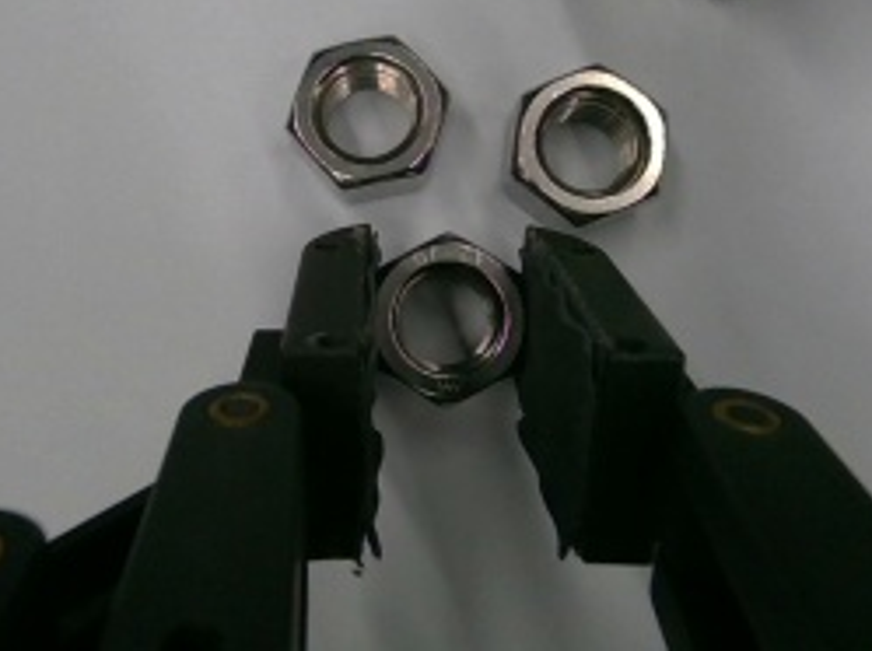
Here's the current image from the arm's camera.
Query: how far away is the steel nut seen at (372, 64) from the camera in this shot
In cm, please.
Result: Close to 10.5 centimeters.
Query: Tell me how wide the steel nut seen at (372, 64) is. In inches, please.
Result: Roughly 0.9 inches.
